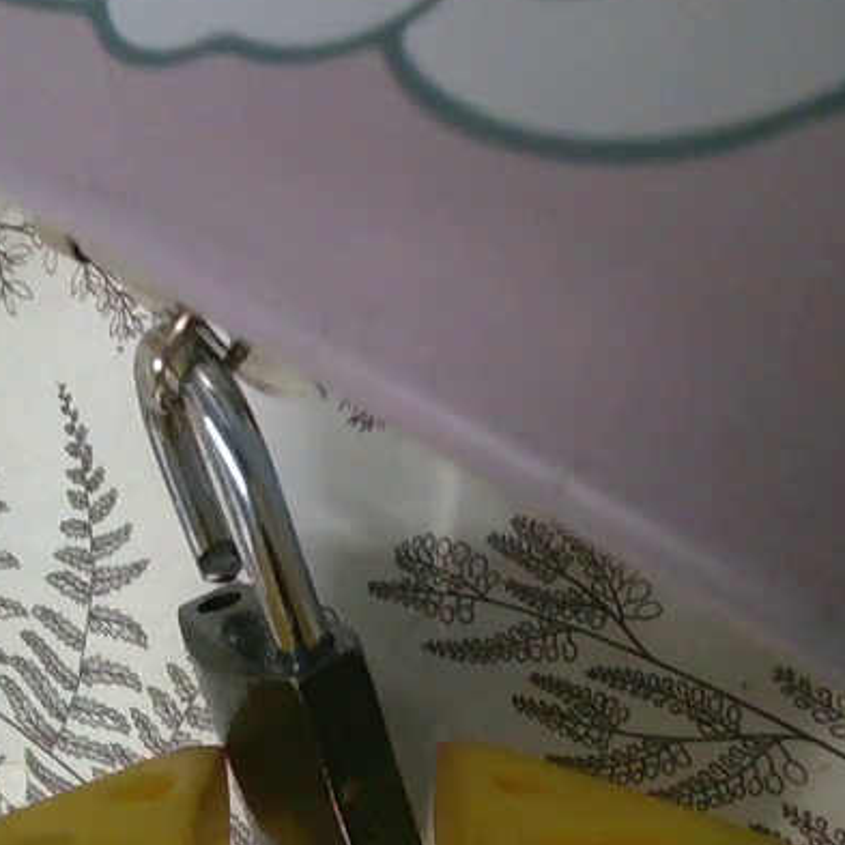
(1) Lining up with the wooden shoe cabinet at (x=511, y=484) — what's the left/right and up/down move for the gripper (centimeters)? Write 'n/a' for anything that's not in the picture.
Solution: n/a
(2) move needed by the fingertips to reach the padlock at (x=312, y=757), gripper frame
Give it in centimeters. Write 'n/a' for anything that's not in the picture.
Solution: 0.2 centimeters to the left / 1.1 centimeters up / 0.7 centimeters back
